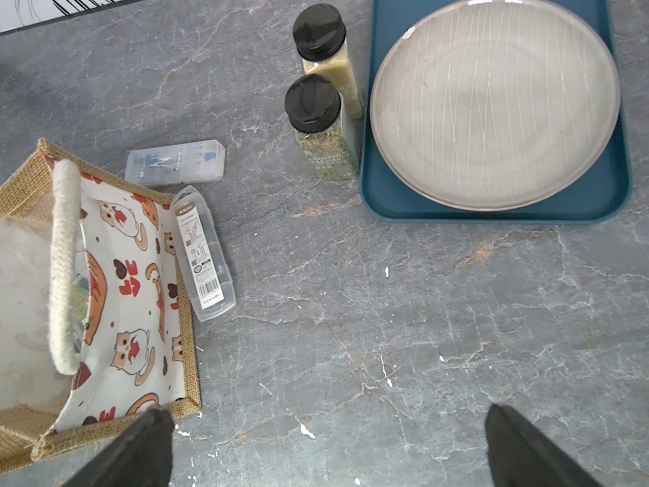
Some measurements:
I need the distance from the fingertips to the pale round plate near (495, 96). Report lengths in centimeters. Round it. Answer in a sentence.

The fingertips are 32 centimetres from the pale round plate.

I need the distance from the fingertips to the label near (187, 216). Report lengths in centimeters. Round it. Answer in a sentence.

The fingertips are 34 centimetres from the label near (187, 216).

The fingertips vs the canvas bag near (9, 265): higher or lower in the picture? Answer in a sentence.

The fingertips are lower in the picture.

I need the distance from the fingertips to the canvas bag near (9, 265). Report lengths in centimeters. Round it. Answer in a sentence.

The fingertips are 39 centimetres from the canvas bag.

